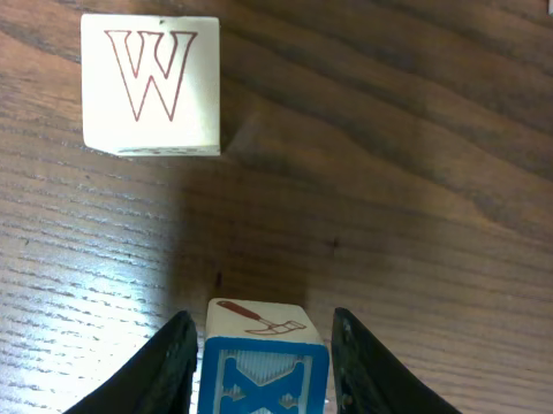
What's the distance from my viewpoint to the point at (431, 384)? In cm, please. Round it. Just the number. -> 13
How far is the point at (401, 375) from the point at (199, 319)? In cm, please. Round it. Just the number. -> 7
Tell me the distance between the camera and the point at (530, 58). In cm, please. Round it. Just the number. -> 13
